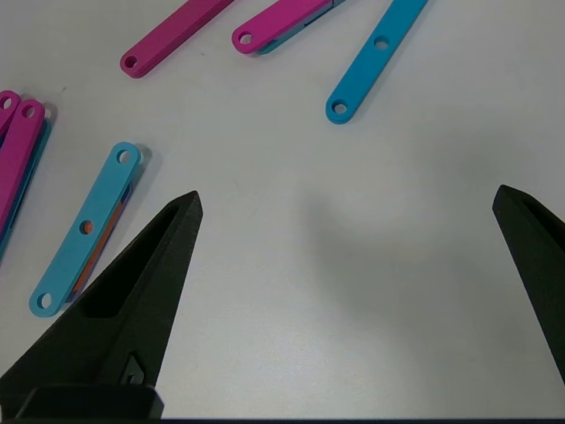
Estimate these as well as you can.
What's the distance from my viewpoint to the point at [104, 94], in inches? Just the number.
11.1
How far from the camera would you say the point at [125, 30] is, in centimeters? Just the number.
29.1
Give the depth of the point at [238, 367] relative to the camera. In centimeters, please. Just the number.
22.4
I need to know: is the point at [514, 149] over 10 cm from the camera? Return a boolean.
true
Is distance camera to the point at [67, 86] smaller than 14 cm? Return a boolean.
false
